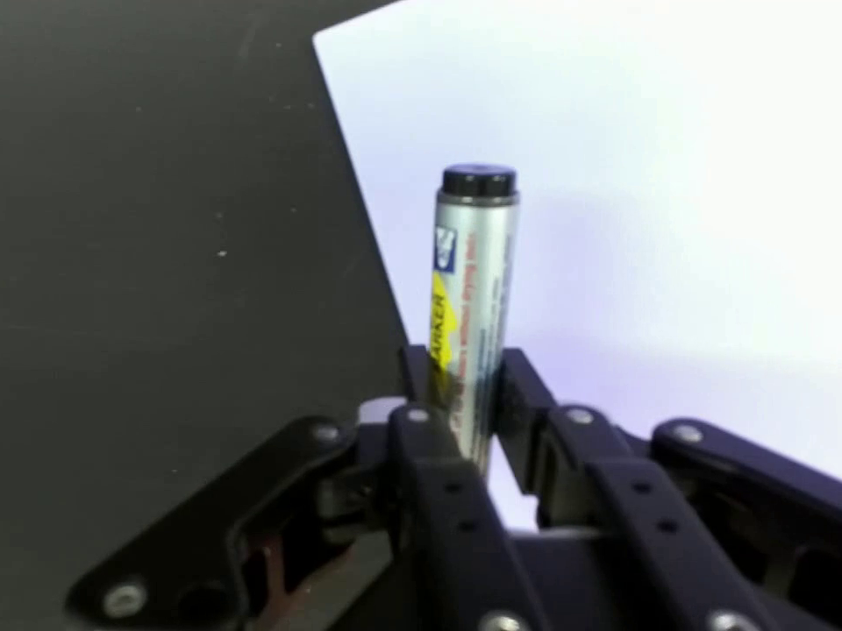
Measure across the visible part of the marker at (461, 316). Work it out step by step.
Actual span ≈ 1.8 cm
Edge pixels: (430, 314), (505, 320)
Span in pixels = √((505 - 430)² + (320 - 314)²) = 75 px
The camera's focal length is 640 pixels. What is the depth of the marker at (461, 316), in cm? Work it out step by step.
Depth = focal length · actual span / span in pixels = 640 · 1.8 / 75 = 15.4 cm
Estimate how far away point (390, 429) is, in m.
0.124
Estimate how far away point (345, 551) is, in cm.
12.6
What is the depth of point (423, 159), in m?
0.203
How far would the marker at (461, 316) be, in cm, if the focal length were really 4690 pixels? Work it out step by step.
Depth = focal length · actual span / span in pixels = 4690 · 1.8 / 75 = 112.6 cm
